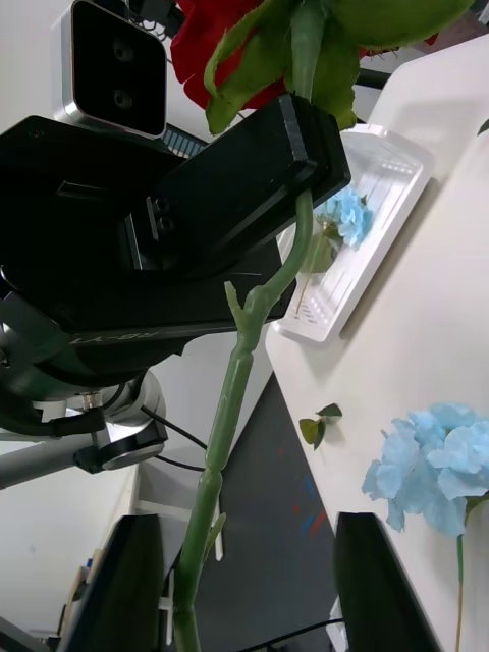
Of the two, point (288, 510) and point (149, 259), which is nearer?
point (149, 259)

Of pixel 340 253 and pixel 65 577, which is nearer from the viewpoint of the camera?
pixel 340 253

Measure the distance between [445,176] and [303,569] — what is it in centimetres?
187.5

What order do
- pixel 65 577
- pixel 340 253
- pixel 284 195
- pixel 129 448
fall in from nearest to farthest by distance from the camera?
1. pixel 284 195
2. pixel 129 448
3. pixel 340 253
4. pixel 65 577

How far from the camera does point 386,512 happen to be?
50.0cm

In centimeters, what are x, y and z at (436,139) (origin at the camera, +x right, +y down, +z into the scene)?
(32.4, -31.0, 65.1)

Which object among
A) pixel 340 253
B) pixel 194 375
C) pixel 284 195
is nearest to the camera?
pixel 284 195

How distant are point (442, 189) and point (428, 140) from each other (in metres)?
0.136

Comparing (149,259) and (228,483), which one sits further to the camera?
(228,483)

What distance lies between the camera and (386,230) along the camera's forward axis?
62.9 centimetres

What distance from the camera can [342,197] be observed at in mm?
746

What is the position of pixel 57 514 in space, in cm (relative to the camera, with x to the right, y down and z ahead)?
(-135.6, 140.2, 296.2)

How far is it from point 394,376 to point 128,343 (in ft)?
1.623

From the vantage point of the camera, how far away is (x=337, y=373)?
0.712 metres

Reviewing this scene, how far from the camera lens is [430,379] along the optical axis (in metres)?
0.502

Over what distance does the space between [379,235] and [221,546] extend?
2811mm

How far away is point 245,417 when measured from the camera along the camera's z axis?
3052 mm

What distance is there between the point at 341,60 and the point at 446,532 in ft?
1.112

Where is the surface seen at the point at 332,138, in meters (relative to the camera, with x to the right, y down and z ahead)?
(0.028, -0.057, 0.119)

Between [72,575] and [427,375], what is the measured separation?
12.062ft

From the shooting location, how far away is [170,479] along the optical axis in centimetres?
315.7

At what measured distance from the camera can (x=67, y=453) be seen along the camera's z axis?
571mm

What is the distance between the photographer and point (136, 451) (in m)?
0.543
